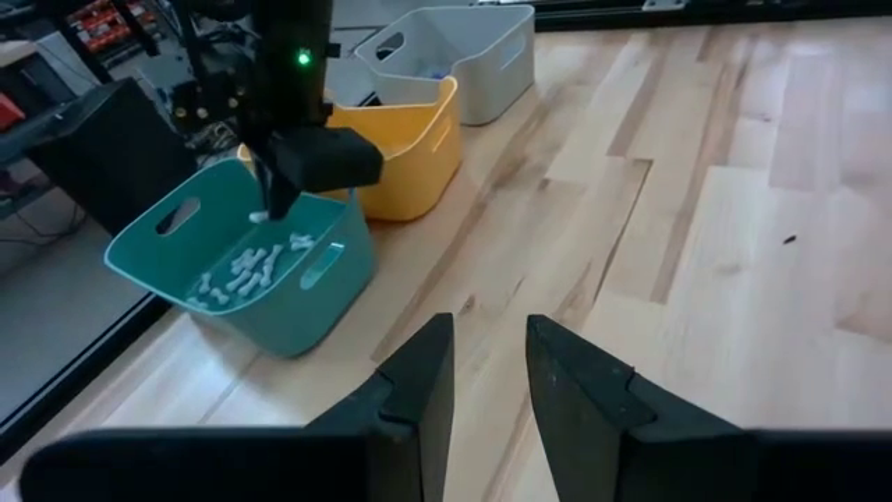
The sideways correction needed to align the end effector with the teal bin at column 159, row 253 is 0.27 meters to the left.
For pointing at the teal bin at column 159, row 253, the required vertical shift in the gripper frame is down.
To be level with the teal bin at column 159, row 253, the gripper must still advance 0.28 meters.
